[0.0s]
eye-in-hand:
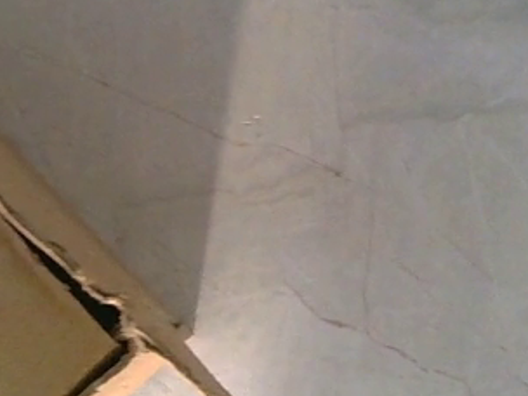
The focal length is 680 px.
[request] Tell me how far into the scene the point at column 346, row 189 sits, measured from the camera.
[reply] 245 millimetres.
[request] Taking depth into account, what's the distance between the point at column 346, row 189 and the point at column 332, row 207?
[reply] 8 millimetres.
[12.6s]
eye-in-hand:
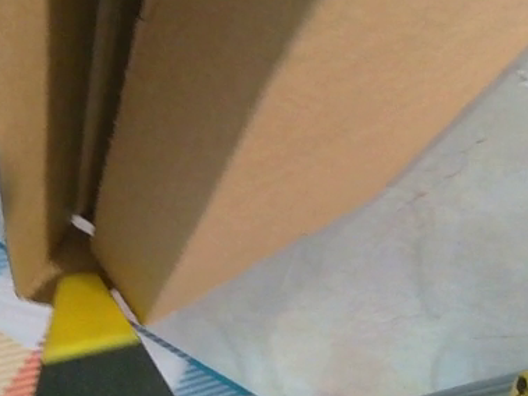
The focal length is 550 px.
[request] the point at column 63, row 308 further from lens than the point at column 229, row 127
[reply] Yes.
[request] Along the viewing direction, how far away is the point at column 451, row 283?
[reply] 349 millimetres.
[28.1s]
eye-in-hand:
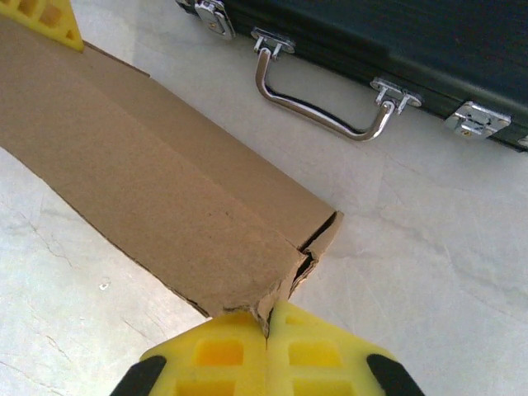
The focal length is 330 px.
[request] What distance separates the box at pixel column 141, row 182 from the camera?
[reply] 108 millimetres.
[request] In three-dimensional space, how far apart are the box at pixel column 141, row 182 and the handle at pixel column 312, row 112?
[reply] 167 millimetres.
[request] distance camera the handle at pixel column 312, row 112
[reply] 243 millimetres.
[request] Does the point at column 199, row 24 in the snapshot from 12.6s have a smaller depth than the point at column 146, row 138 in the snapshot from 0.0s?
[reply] Yes.
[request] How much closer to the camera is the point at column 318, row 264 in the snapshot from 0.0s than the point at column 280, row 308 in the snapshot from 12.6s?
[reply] 212 millimetres.
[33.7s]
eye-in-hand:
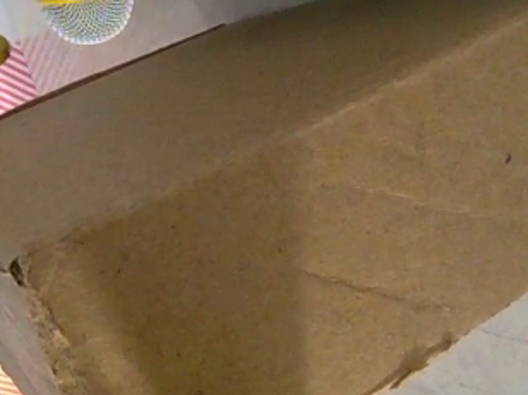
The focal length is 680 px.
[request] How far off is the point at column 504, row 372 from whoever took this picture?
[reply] 235 millimetres.
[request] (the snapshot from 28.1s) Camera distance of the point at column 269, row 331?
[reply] 73 millimetres.
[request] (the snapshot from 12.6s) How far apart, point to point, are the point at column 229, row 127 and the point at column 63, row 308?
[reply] 124 millimetres.
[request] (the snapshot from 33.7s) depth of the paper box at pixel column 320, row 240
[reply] 86 millimetres.
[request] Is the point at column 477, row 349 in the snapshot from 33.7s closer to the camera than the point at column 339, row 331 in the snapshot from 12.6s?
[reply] Yes.
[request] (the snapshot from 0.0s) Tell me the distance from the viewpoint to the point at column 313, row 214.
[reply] 249 millimetres.
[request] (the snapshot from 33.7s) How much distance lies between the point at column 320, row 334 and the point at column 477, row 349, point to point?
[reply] 172 millimetres.
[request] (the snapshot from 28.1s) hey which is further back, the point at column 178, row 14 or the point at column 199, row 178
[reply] The point at column 178, row 14.
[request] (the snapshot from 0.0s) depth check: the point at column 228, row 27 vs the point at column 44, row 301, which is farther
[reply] The point at column 228, row 27.
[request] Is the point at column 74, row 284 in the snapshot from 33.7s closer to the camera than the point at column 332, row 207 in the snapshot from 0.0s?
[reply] Yes.
